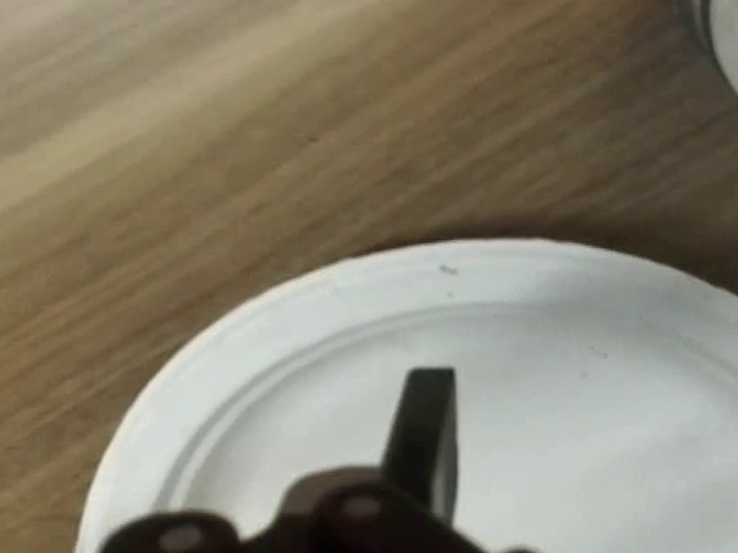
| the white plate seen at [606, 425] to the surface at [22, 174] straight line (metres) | 0.158 |
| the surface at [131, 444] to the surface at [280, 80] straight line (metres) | 0.097 |
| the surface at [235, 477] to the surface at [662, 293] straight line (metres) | 0.125 |
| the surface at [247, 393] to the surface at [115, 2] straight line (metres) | 0.096 |
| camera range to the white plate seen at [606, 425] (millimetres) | 261 |
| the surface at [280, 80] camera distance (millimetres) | 242 |
